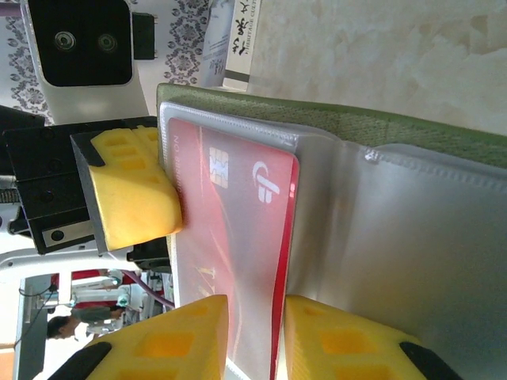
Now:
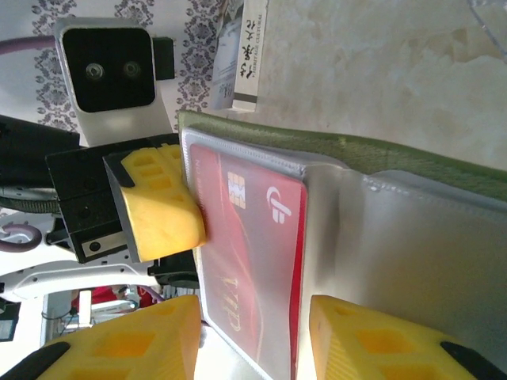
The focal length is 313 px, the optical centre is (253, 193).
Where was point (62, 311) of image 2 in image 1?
[41, 288]
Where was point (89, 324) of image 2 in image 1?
[70, 300]
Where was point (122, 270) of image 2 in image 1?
[100, 255]
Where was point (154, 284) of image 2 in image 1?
[136, 269]
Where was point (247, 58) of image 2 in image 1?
[240, 33]
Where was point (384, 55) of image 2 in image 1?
[391, 40]
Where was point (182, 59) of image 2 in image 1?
[171, 30]
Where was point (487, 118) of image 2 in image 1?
[502, 119]
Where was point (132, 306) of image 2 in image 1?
[115, 283]
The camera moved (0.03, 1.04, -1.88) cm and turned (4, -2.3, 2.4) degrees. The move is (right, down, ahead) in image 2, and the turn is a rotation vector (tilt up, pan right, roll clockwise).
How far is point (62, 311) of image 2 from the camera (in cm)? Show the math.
Match in image 1: (41, 288)
Lens distortion: small
Corrected for the turn = (41, 288) rotated by (-4, 2.3, -2.4) degrees = (58, 318)
Disparity in y = 318 - 311 = 7 px, too small to triangulate
Depth by eye ≈ 85.2 cm
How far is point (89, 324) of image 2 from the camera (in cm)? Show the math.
Match in image 1: (70, 300)
Lens distortion: small
Corrected for the turn = (70, 300) rotated by (-4, 2.3, -2.4) degrees = (87, 330)
Disparity in y = 330 - 324 = 6 px, too small to triangulate
Depth by eye ≈ 89.3 cm
